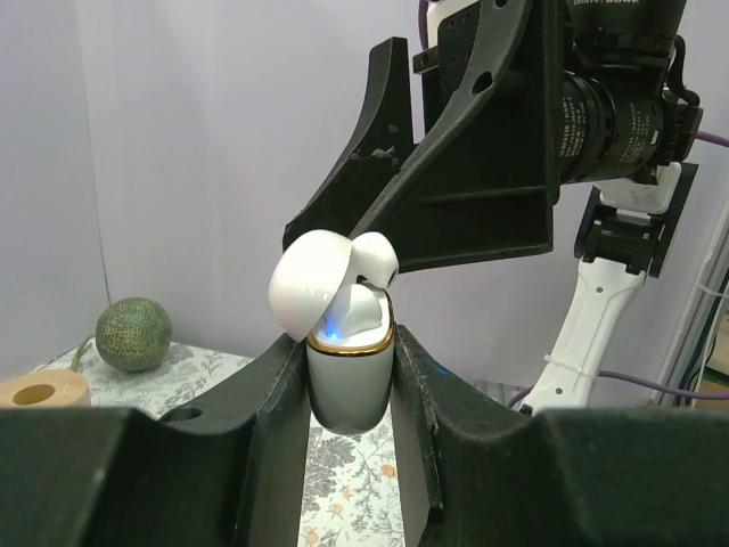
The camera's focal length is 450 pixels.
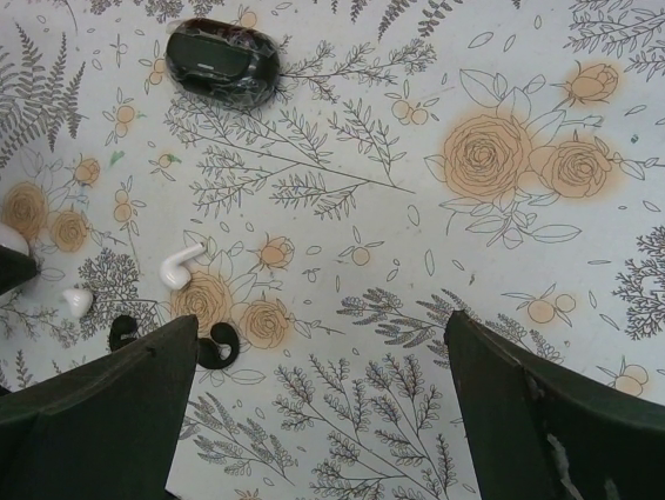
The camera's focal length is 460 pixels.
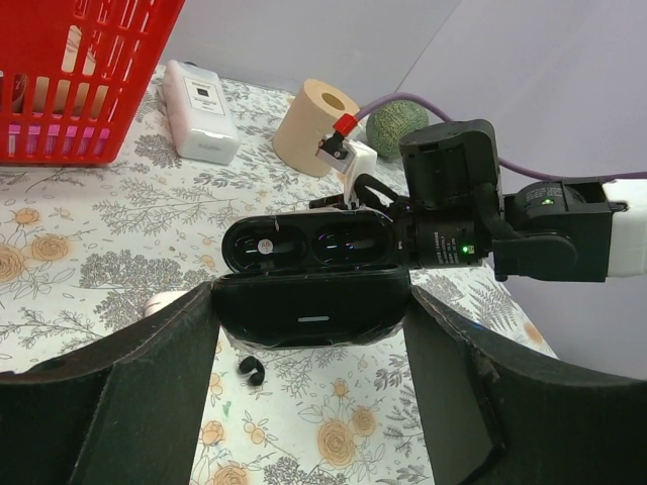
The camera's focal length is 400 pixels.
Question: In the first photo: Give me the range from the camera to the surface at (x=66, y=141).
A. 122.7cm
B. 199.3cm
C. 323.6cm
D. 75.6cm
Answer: D.

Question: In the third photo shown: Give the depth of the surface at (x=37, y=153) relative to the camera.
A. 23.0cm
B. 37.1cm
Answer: B.

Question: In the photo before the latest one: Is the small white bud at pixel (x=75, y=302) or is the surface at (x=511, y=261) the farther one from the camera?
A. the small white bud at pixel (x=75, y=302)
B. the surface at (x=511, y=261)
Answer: A.

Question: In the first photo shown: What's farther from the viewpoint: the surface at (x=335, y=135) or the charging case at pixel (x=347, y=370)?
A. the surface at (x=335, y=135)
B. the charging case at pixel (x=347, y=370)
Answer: A.

